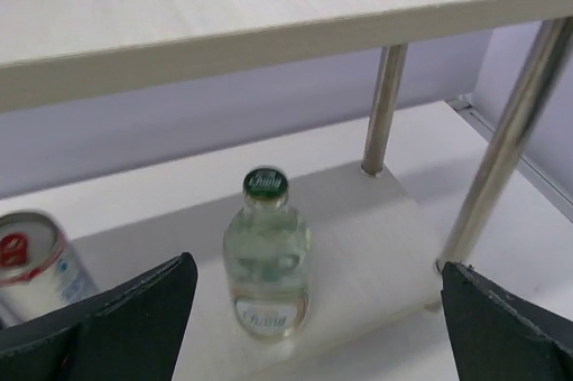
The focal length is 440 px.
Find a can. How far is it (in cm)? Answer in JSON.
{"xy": [28, 265], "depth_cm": 25.5}
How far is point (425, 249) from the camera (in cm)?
45.5
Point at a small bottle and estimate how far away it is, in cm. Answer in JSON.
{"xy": [265, 270], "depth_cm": 29.9}
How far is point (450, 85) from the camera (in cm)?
77.2
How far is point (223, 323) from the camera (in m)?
0.381
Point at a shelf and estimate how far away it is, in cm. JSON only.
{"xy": [370, 225], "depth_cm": 47.0}
